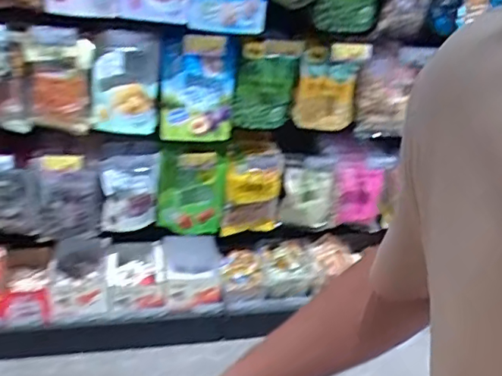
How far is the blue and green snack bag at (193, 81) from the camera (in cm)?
138.5
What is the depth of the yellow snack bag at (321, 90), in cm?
155.1
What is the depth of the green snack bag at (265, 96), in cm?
149.2
